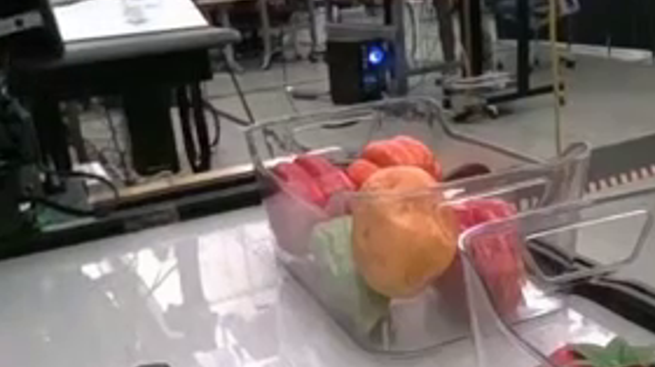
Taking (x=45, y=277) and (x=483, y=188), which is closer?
(x=483, y=188)

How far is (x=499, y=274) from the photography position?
18.48 inches

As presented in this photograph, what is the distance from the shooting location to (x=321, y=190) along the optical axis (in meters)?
0.58

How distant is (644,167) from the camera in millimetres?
3707

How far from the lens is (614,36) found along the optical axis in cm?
653.6

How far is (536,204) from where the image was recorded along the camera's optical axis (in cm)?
49.6

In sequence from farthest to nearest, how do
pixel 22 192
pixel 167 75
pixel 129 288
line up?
pixel 167 75 > pixel 22 192 > pixel 129 288

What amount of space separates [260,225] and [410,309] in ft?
0.99

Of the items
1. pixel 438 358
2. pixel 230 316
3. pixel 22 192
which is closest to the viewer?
pixel 438 358

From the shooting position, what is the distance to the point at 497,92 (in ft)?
18.46

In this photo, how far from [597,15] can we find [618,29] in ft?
0.73

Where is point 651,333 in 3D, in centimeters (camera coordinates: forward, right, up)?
(45.3, 19.9, -9.2)

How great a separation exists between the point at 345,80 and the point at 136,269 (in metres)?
5.03

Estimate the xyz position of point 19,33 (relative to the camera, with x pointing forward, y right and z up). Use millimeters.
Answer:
(565, -223, 107)

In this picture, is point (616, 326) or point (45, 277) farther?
point (45, 277)

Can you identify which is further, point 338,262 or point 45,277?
point 45,277

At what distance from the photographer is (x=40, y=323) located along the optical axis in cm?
55.9

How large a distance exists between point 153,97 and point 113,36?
4.27 inches

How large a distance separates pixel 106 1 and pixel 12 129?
0.85 meters

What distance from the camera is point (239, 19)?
584.3 cm

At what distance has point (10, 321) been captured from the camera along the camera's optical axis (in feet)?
1.87

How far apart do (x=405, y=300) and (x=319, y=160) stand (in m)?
0.19

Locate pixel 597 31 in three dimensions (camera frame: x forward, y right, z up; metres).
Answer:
(6.620, 2.314, 1.282)
